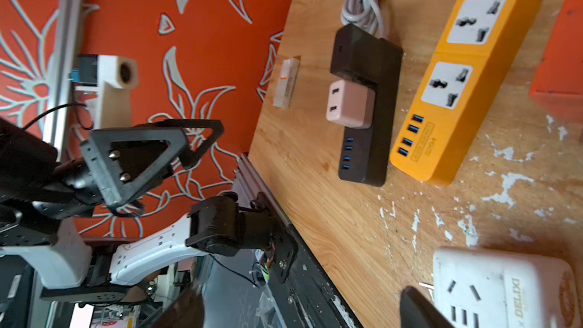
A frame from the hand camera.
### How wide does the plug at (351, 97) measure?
roughly 2.0 in

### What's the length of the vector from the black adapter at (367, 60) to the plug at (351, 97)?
roughly 1.7 in

